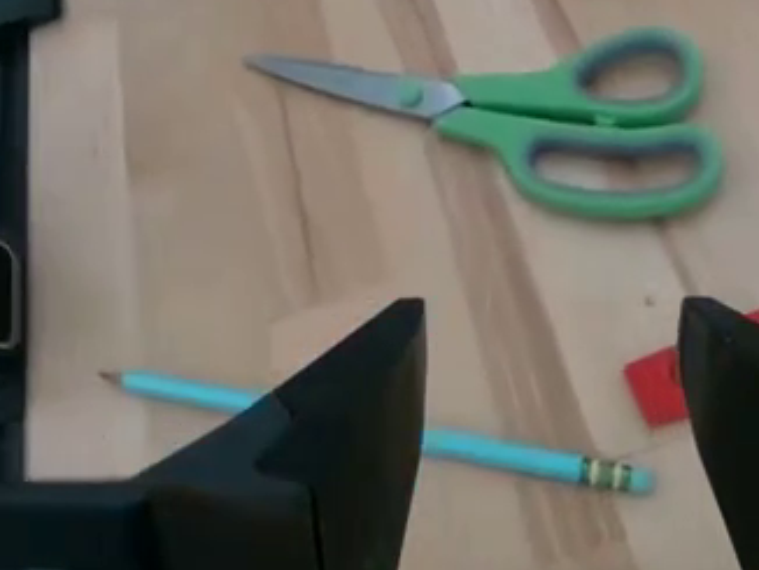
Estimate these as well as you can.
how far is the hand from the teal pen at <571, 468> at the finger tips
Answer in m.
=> Roughly 0.124 m.
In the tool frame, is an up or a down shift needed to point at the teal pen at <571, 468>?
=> It's down in the gripper's frame.
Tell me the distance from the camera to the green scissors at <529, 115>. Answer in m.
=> Looks like 0.272 m.
